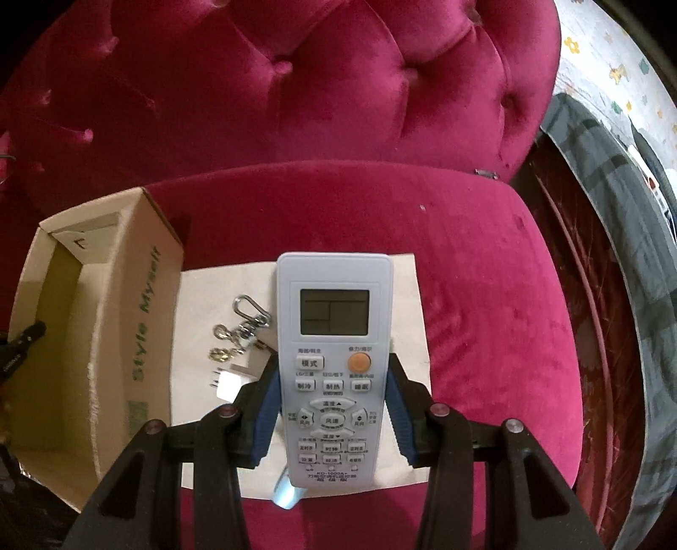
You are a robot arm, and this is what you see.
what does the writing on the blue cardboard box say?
the box is brown, and it says "style myself"
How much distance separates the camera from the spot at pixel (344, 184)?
Close to 33.2 cm.
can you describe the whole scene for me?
a robot-style gripper is in front of a plush pink seat with a buttoned back, with its jaws on either side of a pale remote. a light sheet on the seat has a metal clip with a chain and a white plug on it, and an open cardboard box sits to the left. off to the right there's some grey fabric and a white patterned surface.
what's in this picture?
a gripper is around a remote control above a pink tufted chair, with a cardboard box and a few small items nearby.
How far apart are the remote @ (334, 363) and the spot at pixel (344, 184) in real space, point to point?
Somewhere around 28.9 cm.
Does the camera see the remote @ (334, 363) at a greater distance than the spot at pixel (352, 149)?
no
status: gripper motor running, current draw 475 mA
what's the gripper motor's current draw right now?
475 mA
